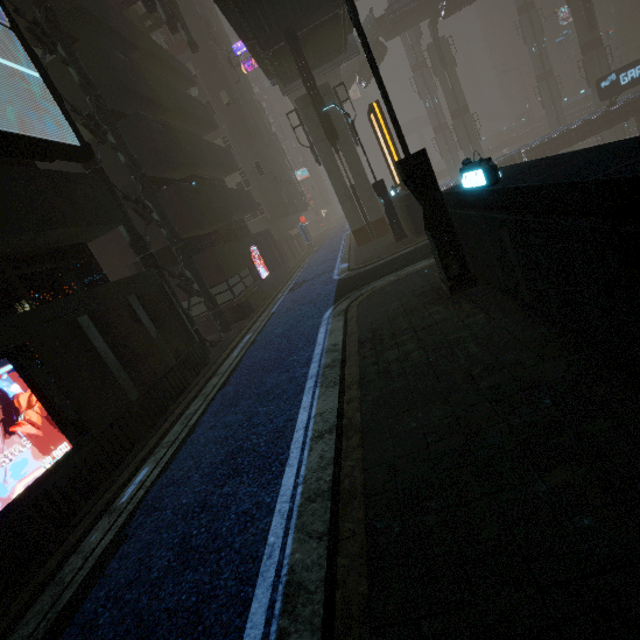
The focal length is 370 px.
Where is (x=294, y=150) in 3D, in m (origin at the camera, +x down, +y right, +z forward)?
(-34.66, -5.14, 76.25)

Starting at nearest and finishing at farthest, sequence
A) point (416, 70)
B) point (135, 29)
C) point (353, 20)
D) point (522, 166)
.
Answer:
point (522, 166) < point (353, 20) < point (135, 29) < point (416, 70)

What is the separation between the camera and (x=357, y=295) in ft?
39.5

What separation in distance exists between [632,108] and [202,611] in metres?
50.4

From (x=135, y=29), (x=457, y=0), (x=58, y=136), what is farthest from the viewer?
(x=457, y=0)

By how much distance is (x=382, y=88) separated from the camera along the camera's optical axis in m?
7.01

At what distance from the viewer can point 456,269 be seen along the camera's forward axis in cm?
778

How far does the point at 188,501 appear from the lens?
17.5 feet

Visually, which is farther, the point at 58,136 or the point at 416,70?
the point at 416,70

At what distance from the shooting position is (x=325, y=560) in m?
3.44

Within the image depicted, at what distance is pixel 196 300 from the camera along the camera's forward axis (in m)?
17.8

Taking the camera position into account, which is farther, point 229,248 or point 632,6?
point 632,6

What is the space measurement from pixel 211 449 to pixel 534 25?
69.3 metres

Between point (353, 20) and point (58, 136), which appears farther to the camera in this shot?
point (58, 136)

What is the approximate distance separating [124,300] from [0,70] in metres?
5.77

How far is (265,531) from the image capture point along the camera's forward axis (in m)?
4.10

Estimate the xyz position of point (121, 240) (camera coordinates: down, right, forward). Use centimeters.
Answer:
(-353, -877, 1667)

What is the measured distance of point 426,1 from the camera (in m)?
38.0

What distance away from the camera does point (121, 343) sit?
9049 mm

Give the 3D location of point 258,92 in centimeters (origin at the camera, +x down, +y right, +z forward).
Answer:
(-4504, -1213, 7371)

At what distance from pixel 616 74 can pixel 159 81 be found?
38.7 meters

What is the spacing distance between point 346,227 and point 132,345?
40534mm

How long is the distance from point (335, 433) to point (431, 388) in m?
1.49
